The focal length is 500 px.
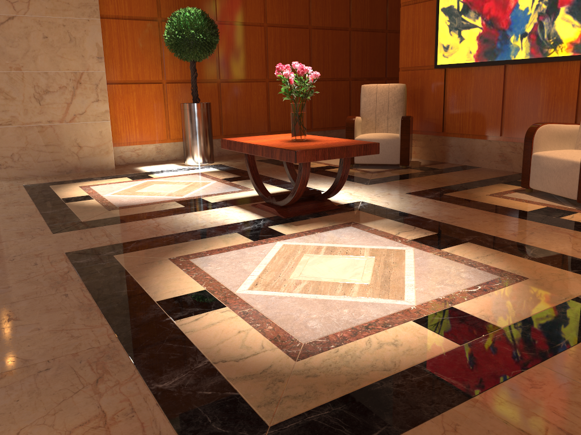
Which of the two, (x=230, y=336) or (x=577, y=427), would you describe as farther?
(x=230, y=336)

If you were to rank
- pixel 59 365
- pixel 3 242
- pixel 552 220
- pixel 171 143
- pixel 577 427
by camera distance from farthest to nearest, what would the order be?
pixel 171 143, pixel 552 220, pixel 3 242, pixel 59 365, pixel 577 427

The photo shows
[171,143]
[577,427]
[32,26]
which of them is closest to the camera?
[577,427]

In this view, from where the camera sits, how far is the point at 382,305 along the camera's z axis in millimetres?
2181

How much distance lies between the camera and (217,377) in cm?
166

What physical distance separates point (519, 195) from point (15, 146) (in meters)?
5.28

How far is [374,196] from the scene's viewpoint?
4365 mm

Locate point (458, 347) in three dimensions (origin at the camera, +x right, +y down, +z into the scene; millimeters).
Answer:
(606, 542, 1812)

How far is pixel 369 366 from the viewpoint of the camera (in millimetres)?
1705

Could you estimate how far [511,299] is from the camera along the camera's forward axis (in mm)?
2206

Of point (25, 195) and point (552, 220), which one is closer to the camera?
point (552, 220)

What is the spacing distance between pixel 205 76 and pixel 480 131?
12.3 ft

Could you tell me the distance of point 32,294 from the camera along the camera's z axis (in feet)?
7.85

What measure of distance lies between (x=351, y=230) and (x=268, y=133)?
467 cm

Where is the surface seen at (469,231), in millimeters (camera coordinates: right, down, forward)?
(1156, 220, 3246)

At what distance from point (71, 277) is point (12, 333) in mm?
607

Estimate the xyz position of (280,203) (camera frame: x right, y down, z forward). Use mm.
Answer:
(-80, 43, 3810)

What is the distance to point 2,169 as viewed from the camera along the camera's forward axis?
18.6 feet

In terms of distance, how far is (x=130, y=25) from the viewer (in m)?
6.43

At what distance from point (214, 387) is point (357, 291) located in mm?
925

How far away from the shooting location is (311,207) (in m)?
3.92

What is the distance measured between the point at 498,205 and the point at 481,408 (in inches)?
108

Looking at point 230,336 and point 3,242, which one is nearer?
point 230,336
